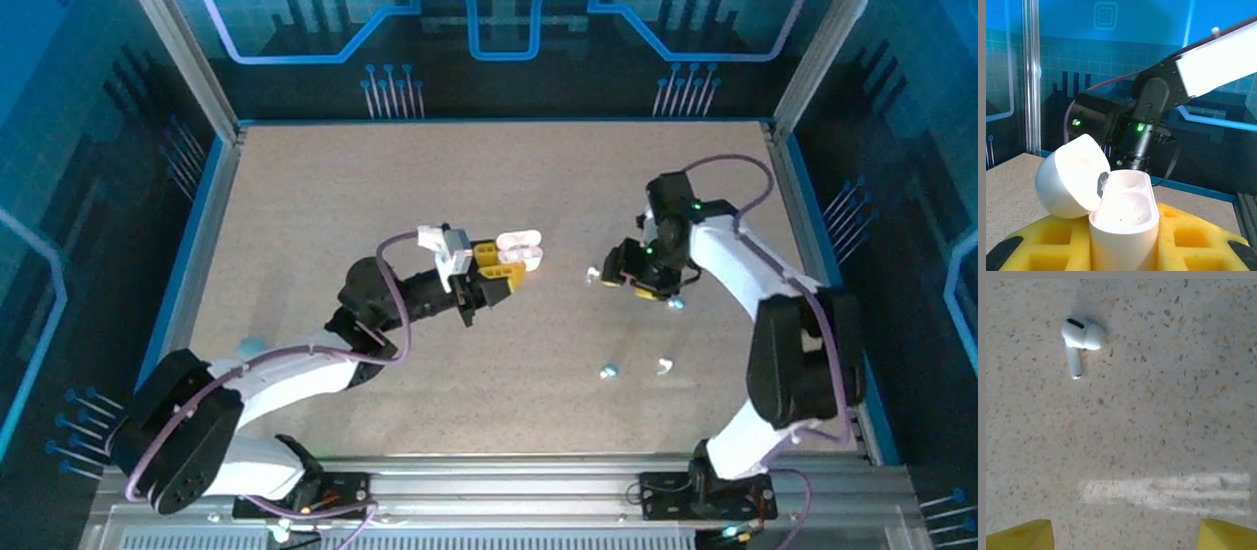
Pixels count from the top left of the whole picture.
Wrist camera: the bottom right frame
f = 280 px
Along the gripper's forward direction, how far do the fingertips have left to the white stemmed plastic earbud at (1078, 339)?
About 77 millimeters along the axis.

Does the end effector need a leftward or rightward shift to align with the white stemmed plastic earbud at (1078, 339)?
From what I can see, left.

